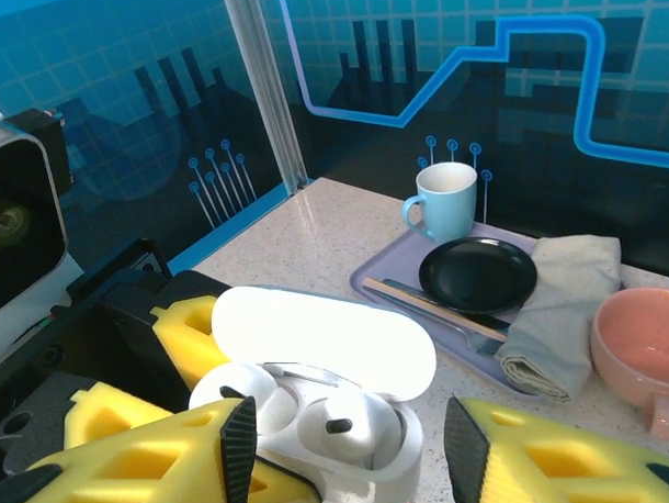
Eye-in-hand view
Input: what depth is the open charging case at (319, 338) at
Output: 0.11 m
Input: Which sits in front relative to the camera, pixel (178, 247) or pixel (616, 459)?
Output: Pixel (616, 459)
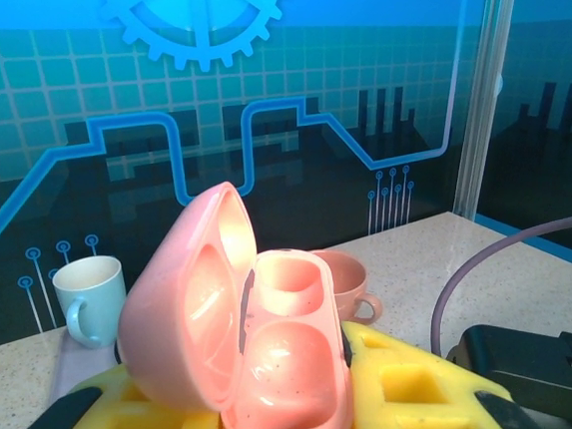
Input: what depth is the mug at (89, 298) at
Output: 0.48 m
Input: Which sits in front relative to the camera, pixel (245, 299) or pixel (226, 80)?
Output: Pixel (245, 299)
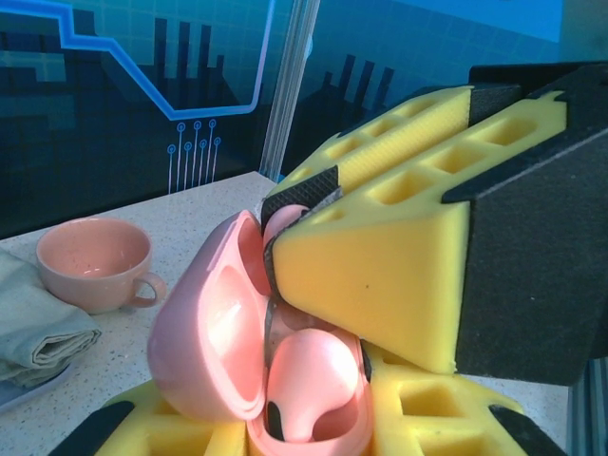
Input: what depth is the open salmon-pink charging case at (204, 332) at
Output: 0.05 m
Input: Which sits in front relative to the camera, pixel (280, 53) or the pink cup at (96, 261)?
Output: The pink cup at (96, 261)
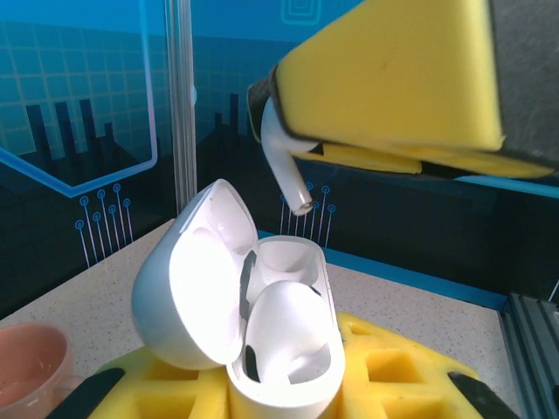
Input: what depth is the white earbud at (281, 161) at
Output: 0.09 m
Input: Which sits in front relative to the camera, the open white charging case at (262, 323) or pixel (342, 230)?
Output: The open white charging case at (262, 323)
